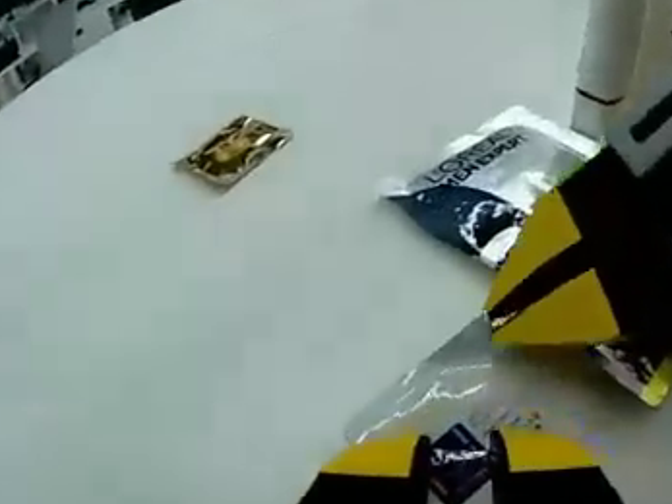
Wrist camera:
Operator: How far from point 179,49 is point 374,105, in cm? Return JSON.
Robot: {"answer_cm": 36.9}
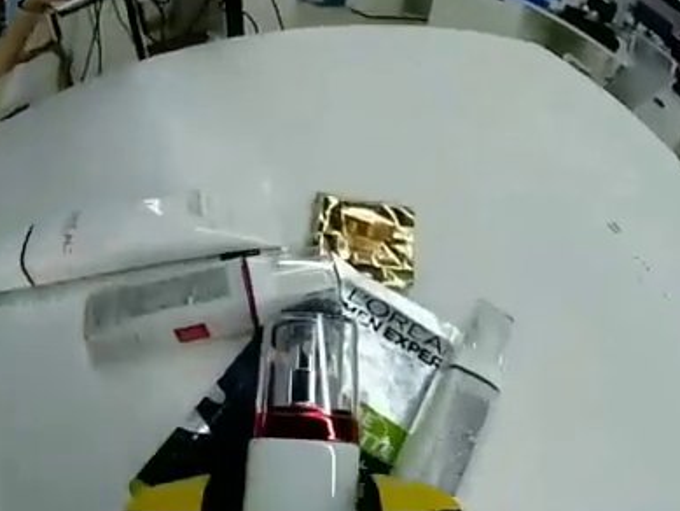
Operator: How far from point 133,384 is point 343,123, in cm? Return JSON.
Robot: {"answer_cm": 25.8}
